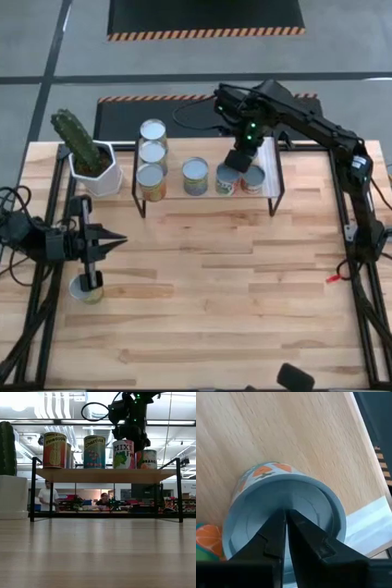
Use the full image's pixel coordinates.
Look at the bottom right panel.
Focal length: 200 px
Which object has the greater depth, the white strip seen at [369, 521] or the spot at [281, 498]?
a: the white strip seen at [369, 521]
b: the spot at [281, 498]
a

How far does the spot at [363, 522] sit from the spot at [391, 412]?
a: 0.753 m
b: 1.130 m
b

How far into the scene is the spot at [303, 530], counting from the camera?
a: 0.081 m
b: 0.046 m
a

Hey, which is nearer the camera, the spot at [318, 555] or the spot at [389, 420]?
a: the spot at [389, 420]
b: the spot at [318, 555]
b

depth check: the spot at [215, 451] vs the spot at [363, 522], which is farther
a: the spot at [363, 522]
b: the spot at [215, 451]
a

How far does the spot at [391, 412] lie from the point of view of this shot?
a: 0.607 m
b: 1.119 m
b

